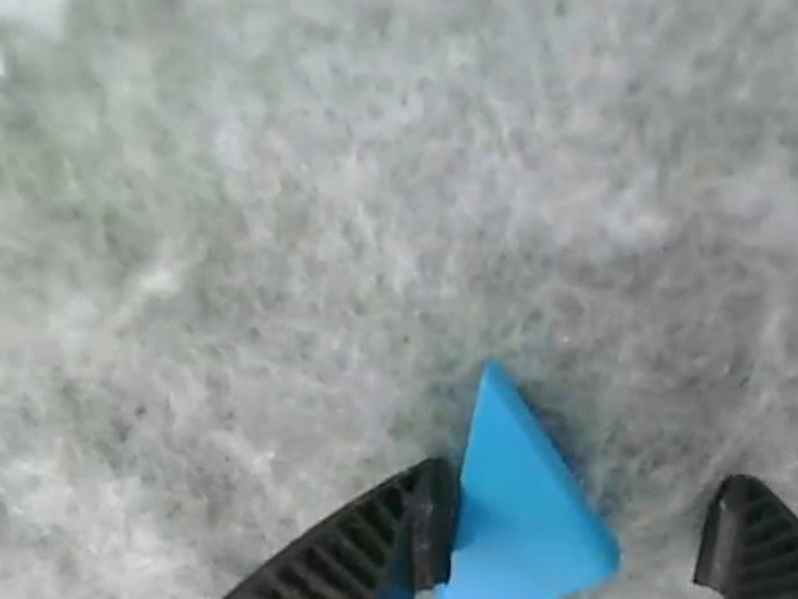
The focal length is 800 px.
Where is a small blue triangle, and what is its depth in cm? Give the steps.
Position in the image: (517, 510)
Opposite edges: (460, 507), (613, 539)
Size in pixels = √((613 − 460)² + (539 − 507)²) = 156 px
Physical size ≈ 2.2 cm
Distance = focal length × physical size / size in pixels = 800 × 2.2 / 156 = 11.3 cm
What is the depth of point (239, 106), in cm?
10.1
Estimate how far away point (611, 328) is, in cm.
11.1
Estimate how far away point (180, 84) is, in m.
0.10
